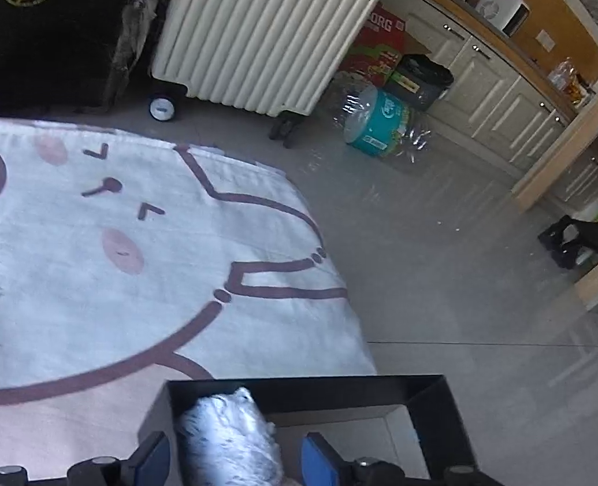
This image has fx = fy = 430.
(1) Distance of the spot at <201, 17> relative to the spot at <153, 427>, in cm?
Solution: 71.7 centimeters
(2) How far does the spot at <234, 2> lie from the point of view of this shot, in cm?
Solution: 68.6 centimeters
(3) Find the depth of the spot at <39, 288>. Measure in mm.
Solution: 250 millimeters
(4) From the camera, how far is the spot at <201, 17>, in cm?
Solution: 69.0 centimeters
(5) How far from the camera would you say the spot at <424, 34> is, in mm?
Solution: 1360 millimeters
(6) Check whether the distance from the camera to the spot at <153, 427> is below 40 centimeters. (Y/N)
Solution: Y
